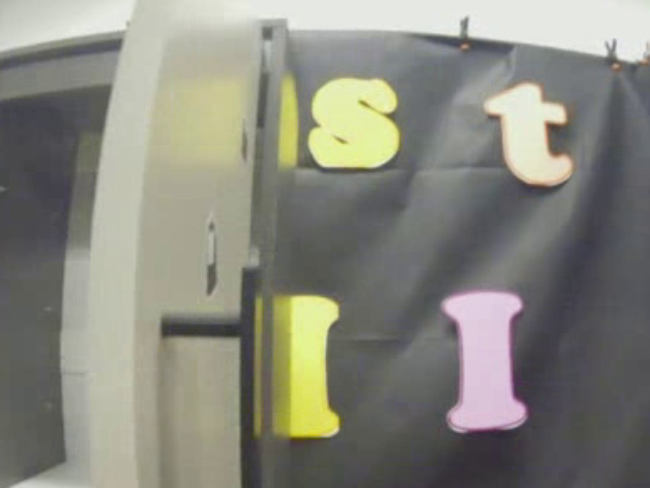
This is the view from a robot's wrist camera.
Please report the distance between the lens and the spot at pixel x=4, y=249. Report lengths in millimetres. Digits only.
594
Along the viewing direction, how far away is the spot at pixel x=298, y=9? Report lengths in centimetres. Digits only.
117.7
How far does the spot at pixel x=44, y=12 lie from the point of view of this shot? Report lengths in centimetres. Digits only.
123.2
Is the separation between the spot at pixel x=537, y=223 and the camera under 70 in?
yes
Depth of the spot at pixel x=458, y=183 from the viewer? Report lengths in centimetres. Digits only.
98.8
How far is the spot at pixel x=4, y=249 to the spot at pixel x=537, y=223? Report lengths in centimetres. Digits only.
88.0
